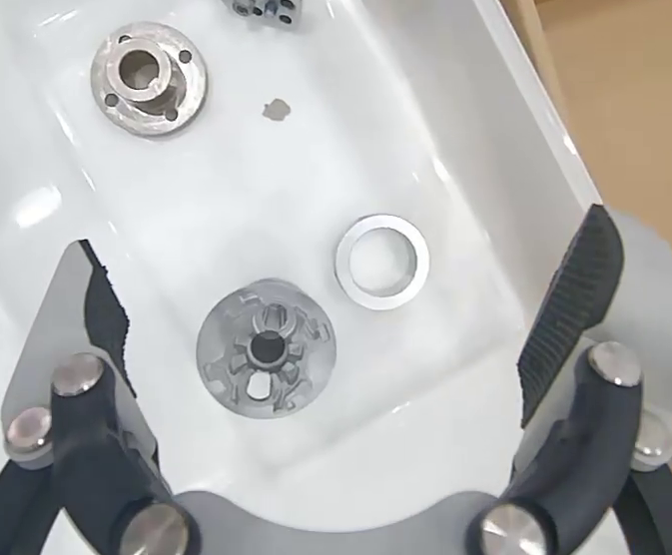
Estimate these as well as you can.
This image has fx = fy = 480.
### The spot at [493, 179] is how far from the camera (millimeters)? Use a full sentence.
From where the picture was taken, the spot at [493, 179] is about 249 millimeters away.

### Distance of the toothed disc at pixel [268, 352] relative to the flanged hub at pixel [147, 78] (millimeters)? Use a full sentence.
The Euclidean distance from the flanged hub at pixel [147, 78] to the toothed disc at pixel [268, 352] measures 140 millimeters.

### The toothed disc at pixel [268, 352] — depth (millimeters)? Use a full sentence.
The toothed disc at pixel [268, 352] appears at a camera distance of 211 millimeters.

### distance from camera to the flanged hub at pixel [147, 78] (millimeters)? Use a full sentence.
The distance from the camera to the flanged hub at pixel [147, 78] is 222 millimeters.

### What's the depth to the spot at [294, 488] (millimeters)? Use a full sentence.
The photo places the spot at [294, 488] at a depth of 284 millimeters.

